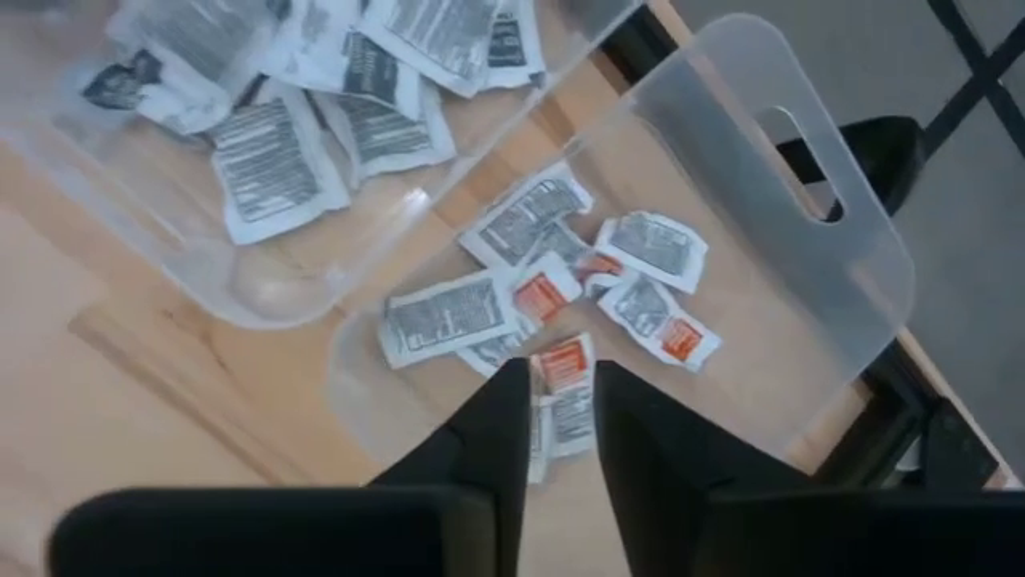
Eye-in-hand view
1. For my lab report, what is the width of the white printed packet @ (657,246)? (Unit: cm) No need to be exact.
3 cm
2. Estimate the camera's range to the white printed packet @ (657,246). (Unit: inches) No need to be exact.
10 in
